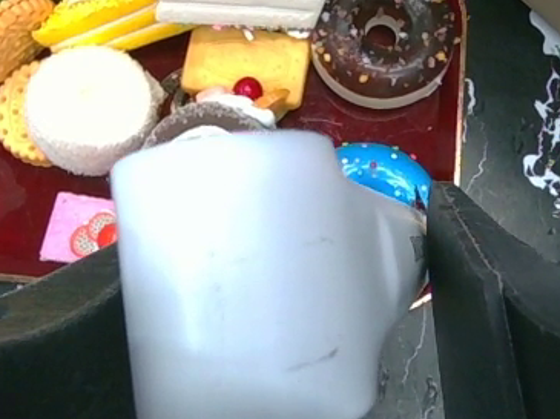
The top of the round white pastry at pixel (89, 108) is 39mm above the table.
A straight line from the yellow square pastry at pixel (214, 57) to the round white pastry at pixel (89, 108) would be 58mm long.
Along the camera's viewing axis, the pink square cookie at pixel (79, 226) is 269mm out.
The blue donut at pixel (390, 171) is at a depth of 289mm.
